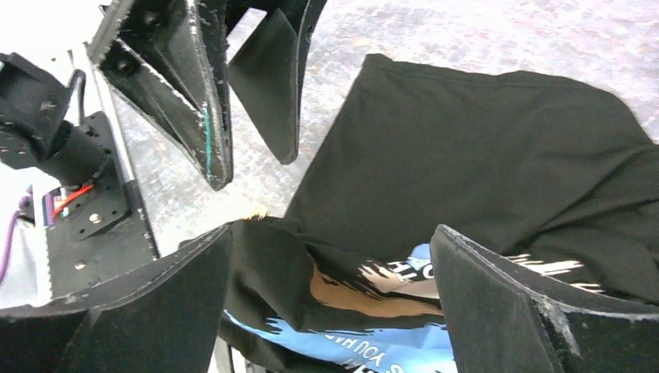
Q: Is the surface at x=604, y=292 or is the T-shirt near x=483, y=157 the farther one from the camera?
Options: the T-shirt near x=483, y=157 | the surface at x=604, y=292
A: the T-shirt near x=483, y=157
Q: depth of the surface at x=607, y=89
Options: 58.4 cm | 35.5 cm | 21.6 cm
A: 35.5 cm
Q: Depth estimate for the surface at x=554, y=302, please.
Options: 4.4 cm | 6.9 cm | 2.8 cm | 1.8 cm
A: 6.9 cm
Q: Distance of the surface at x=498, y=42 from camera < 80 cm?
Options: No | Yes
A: Yes
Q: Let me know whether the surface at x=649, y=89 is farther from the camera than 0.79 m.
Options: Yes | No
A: No
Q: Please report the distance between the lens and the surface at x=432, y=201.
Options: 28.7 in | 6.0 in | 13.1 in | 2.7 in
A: 13.1 in
